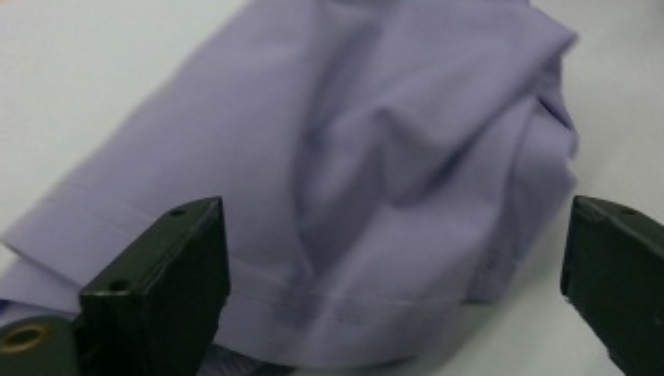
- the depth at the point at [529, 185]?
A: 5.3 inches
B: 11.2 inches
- A
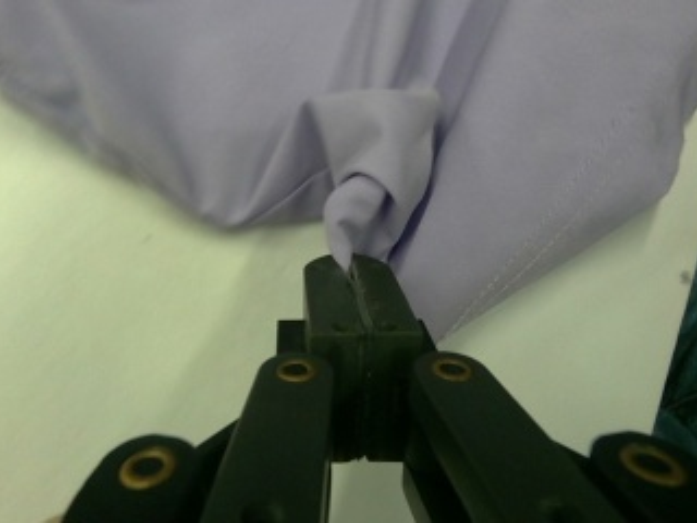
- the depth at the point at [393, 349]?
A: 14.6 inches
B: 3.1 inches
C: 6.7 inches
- B
